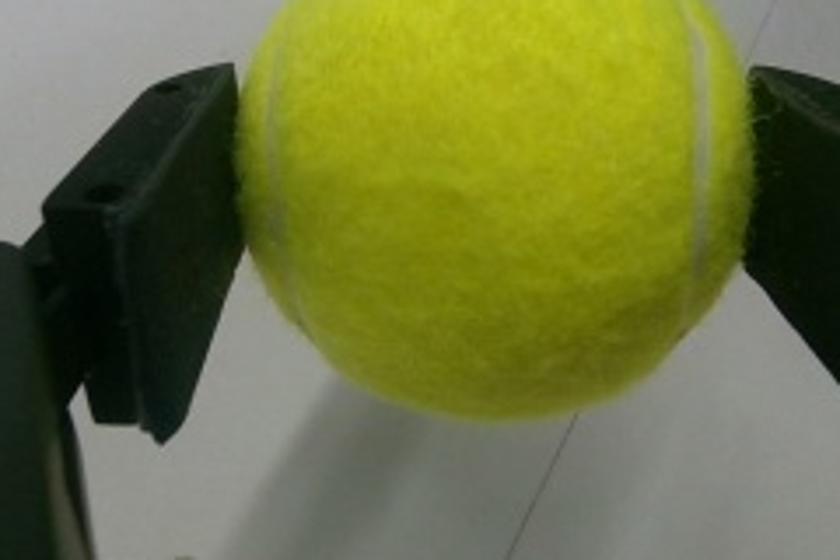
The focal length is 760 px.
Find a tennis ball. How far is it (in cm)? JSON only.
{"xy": [495, 152], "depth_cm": 7.9}
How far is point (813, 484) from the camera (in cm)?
16.3
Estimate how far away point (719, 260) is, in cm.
9.0
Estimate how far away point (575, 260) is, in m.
0.08
